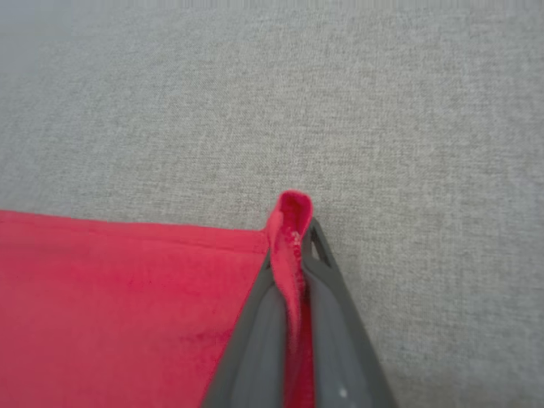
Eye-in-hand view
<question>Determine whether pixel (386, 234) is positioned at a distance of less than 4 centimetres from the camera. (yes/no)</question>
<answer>no</answer>
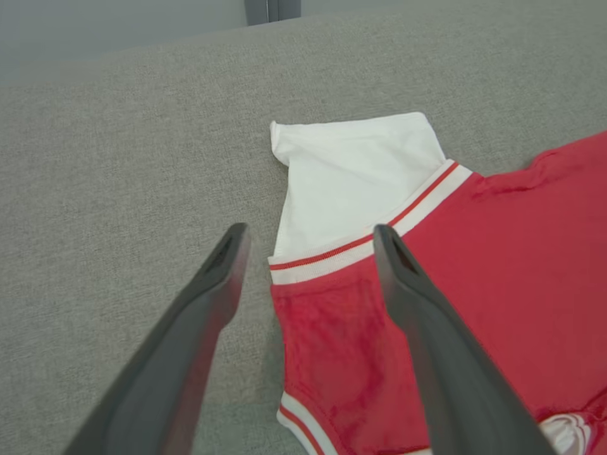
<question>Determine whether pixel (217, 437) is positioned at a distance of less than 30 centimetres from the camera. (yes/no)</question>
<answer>yes</answer>
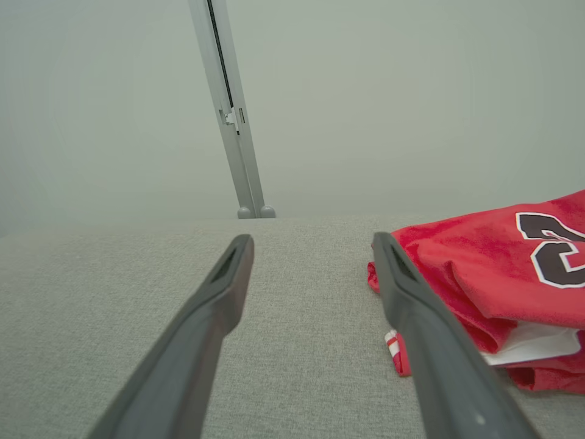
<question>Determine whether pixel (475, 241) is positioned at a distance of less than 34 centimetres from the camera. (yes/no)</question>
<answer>yes</answer>
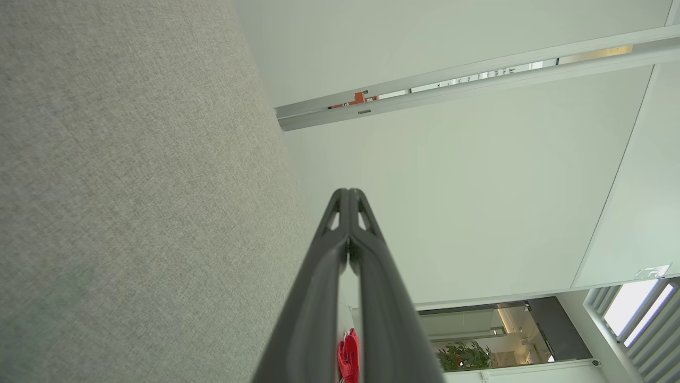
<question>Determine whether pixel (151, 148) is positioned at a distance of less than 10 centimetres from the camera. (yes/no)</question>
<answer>no</answer>
